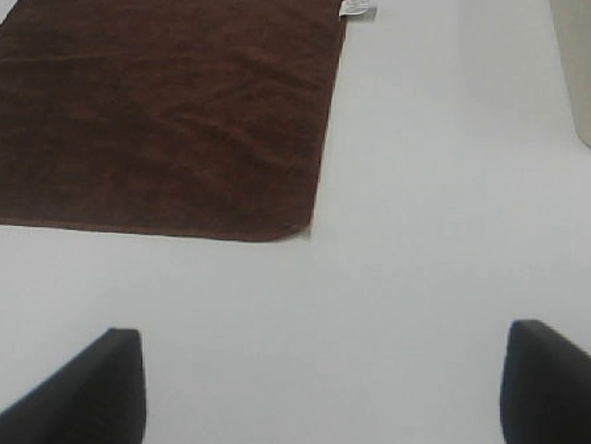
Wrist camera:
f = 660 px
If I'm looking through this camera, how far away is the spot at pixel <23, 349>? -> 16.7 inches
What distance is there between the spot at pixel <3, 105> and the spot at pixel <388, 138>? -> 12.9 inches
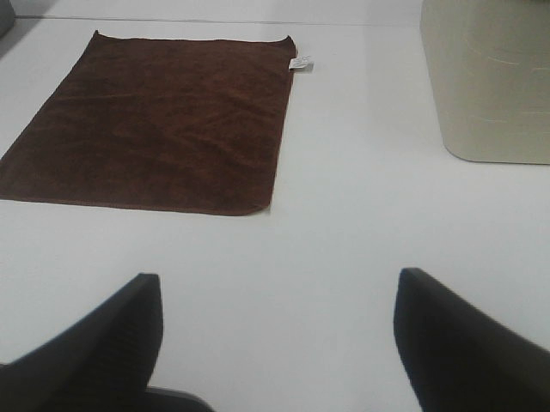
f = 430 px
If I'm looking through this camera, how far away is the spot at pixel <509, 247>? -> 16.3 inches
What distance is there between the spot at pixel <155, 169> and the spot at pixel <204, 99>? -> 5.3 inches
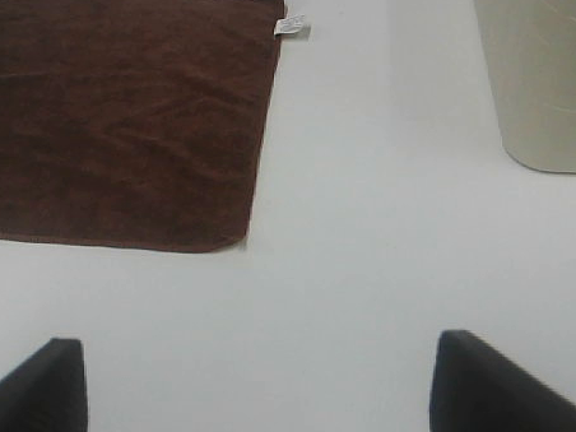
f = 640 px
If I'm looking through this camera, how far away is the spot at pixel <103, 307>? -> 16.8 inches
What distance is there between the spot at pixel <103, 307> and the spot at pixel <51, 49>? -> 12.3 inches
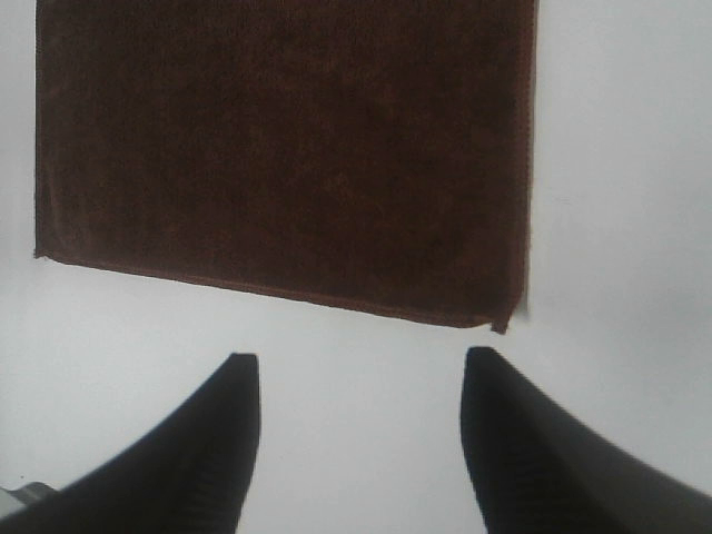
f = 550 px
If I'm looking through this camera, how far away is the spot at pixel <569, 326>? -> 8.2 inches
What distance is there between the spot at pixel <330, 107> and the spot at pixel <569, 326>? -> 5.4 inches
